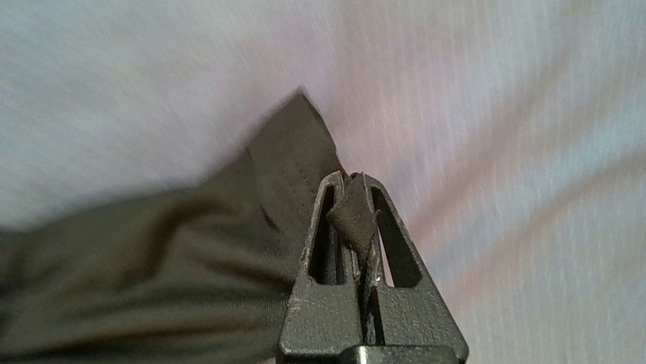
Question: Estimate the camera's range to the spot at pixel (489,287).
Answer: About 17.1 centimeters.

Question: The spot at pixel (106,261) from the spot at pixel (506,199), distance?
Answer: About 21.7 centimeters.

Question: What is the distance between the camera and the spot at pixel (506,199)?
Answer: About 17.7 centimeters.

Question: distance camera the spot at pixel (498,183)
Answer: About 17.7 centimeters.

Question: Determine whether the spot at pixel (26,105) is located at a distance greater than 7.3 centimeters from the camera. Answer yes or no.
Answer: Yes.

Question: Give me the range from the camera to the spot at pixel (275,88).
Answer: About 18.0 centimeters.

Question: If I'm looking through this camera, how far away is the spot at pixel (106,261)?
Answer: About 17.1 centimeters.

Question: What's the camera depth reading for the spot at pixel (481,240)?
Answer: About 17.4 centimeters.

